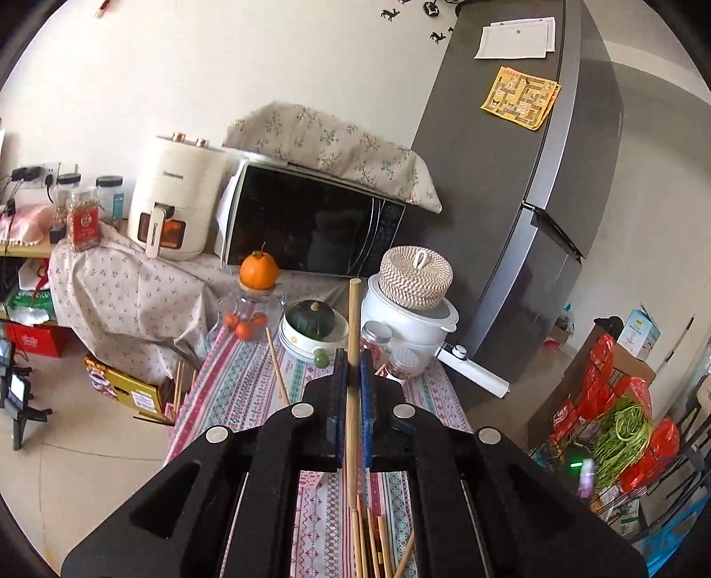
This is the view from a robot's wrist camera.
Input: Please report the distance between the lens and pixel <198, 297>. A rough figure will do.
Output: 0.59 meters
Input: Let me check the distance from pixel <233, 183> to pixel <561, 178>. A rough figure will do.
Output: 0.84 meters
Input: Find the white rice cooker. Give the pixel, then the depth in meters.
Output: <413, 325>, 0.56 meters
